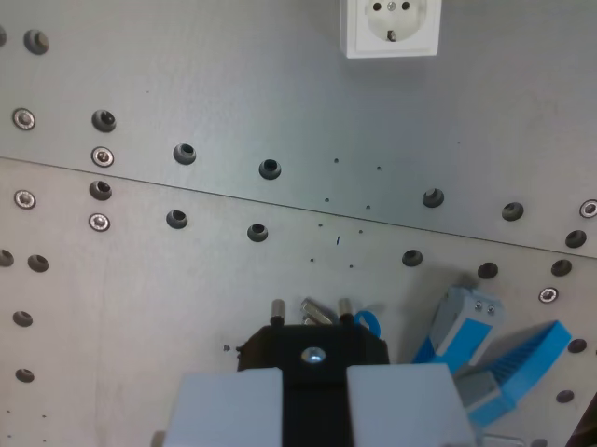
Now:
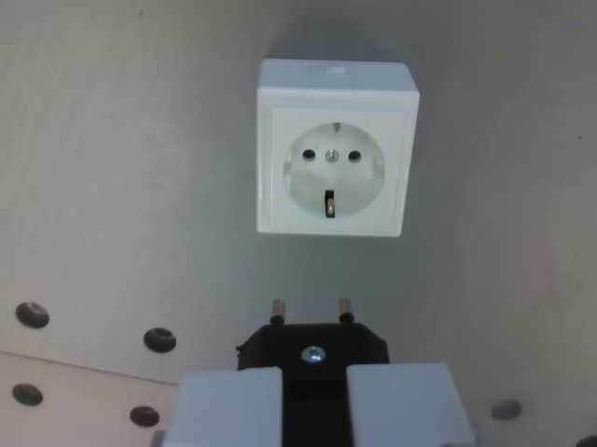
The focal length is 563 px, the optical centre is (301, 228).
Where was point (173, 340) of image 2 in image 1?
[279, 169]
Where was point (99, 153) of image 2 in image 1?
[235, 28]
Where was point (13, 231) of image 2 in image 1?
[176, 90]
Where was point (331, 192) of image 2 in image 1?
[391, 31]
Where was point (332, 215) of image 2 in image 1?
[394, 40]
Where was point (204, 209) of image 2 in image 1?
[302, 65]
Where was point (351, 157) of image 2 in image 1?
[403, 7]
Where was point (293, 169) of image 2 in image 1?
[368, 14]
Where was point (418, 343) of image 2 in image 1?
[447, 161]
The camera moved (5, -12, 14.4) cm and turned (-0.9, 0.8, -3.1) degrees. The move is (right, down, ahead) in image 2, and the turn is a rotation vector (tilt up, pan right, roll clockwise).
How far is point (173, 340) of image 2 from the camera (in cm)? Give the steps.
Same point in image 1: (279, 169)
Lens distortion: small
Corrected for the turn = (279, 169) rotated by (0.9, -0.8, 3.1) degrees = (275, 159)
Disparity in y = 159 - 340 = -181 px
Pixels from centre = 159 - 228 = -69 px
Depth = (focal length * move down - pixels from centre * move ahead) / disparity = (563 * (-12) - (-69) * 14.4) / (-181) = (-6756 - (-993.6)) / (-181) = -5762.4 / (-181) = 31.8 cm
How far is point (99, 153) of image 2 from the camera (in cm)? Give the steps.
Same point in image 1: (235, 28)
Lens distortion: small
Corrected for the turn = (235, 28) rotated by (0.9, -0.8, 3.1) degrees = (238, 14)
Disparity in x = 238 - 99 = 139 px
Pixels from centre = 238 - 301 = -63 px
Depth = (focal length * move right - pixels from centre * move ahead) / disparity = (563 * 5 - (-63) * 14.4) / 139 = (2815 - (-907.2)) / 139 = 3722.2 / 139 = 26.8 cm
